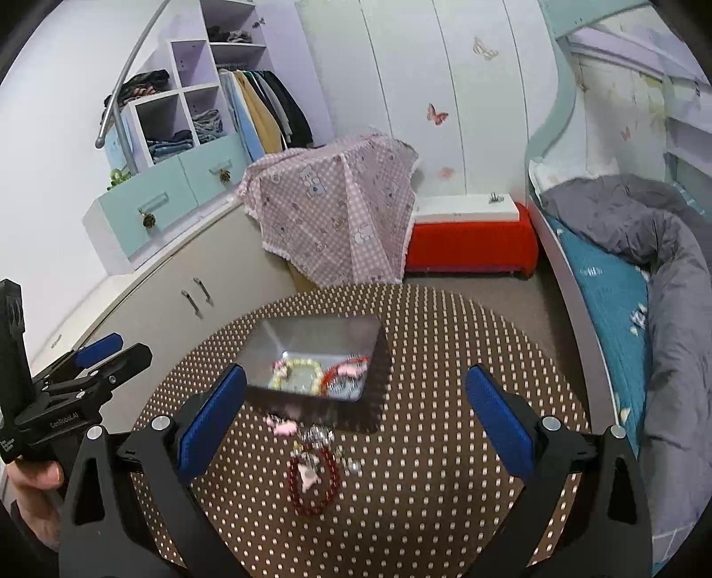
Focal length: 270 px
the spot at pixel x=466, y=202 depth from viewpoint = 1.365 meters
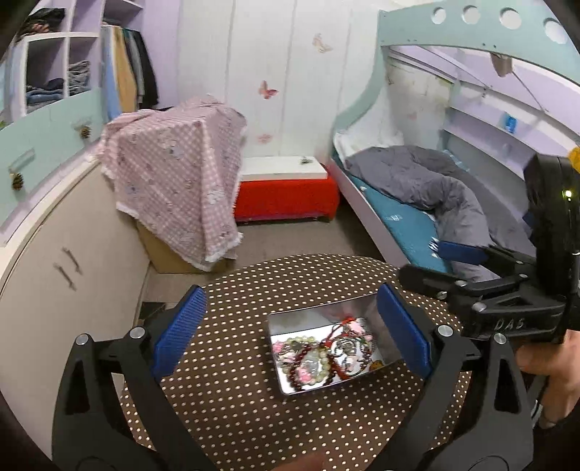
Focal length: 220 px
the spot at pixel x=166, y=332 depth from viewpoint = 0.071 meters
